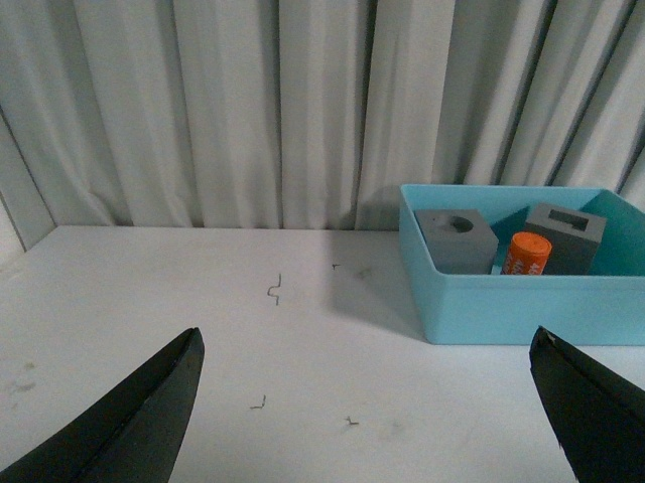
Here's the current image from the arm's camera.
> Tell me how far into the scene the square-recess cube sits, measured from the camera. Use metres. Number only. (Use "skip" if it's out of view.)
0.514
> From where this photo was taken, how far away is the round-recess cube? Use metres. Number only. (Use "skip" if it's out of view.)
0.495
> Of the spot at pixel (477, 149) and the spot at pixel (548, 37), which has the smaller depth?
spot at pixel (548, 37)
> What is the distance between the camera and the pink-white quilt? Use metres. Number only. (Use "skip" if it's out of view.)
skip
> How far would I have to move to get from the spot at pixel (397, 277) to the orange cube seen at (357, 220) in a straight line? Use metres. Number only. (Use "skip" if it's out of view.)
skip
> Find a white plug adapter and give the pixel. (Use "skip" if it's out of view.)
skip
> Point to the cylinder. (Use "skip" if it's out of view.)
(526, 254)
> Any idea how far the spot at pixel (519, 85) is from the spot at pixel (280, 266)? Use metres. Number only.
0.422
